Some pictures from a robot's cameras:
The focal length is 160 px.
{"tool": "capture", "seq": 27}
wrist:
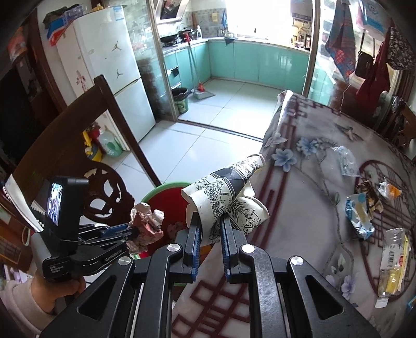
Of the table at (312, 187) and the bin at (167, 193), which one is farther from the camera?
the bin
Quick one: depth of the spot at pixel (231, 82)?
2.31 m
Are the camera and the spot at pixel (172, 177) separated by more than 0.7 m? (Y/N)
Y
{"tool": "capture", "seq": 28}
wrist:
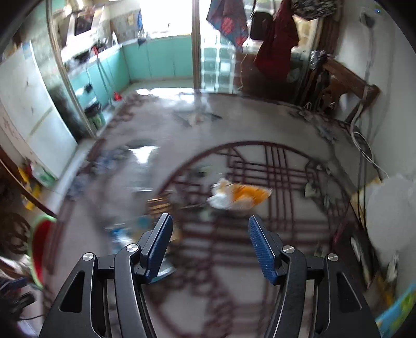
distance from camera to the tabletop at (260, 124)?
0.37 m
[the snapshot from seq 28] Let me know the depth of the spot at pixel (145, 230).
0.21 m
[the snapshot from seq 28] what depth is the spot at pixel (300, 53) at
0.61 m
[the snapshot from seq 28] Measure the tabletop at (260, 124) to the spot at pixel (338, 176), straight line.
0.24 m
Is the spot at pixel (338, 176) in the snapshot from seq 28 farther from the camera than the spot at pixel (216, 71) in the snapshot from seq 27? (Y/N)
N
